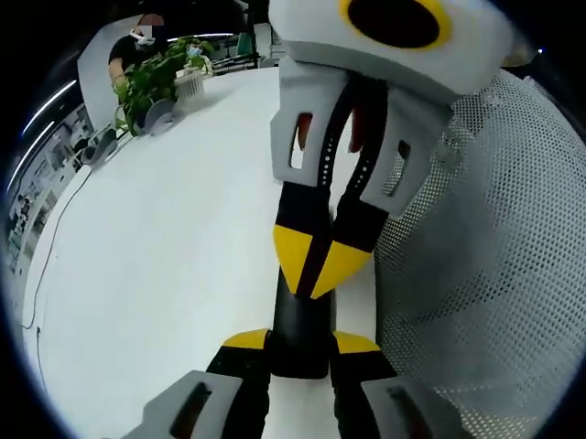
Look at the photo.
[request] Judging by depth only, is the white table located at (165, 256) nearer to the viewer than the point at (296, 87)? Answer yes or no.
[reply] No.
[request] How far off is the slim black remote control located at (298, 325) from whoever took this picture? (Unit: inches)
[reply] 4.4 inches.
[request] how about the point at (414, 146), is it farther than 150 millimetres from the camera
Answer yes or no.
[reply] No.
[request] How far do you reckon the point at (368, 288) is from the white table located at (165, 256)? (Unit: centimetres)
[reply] 18.7 centimetres.
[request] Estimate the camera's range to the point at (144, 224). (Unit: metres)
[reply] 0.175 metres.
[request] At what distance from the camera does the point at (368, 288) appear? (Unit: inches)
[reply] 5.6 inches.
